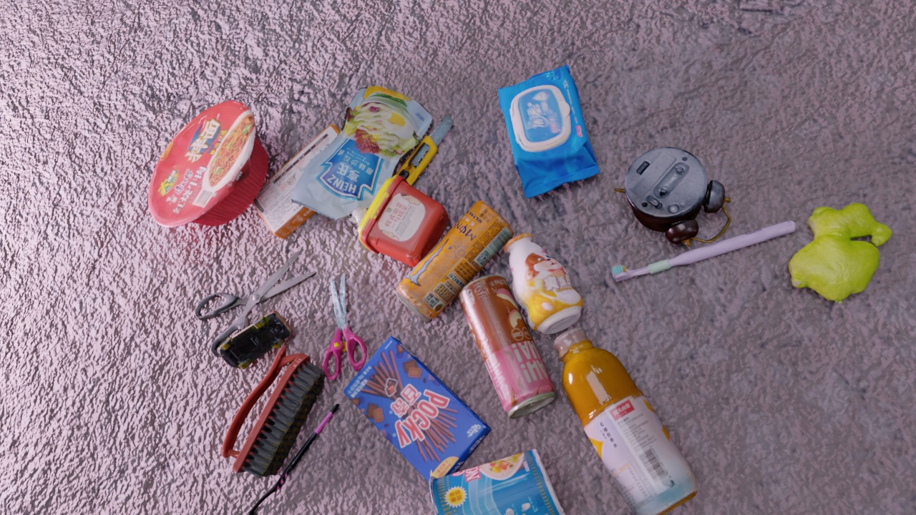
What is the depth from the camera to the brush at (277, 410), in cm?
76.1
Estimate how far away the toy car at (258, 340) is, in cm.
81.2
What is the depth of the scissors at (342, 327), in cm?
78.8
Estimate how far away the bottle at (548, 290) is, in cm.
70.9
